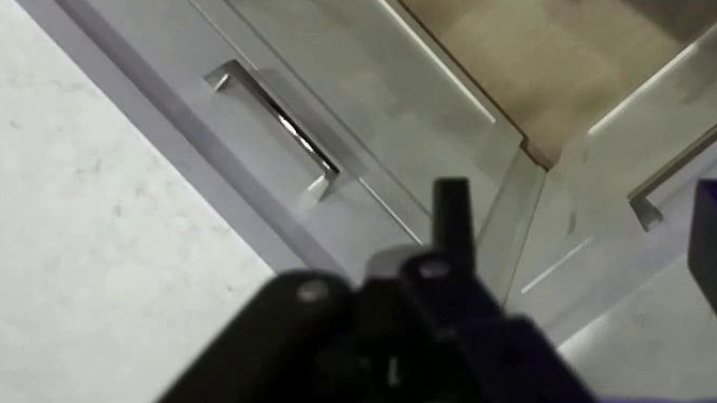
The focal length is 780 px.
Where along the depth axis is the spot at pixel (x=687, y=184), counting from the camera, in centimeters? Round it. 59 cm
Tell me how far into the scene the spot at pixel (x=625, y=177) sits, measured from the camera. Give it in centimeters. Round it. 82 cm
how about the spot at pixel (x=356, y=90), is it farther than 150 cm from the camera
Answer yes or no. no
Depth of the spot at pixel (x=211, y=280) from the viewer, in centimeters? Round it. 59 cm
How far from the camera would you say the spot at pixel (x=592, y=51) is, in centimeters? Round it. 137 cm
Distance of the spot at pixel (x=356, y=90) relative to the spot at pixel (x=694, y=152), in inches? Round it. 17 in
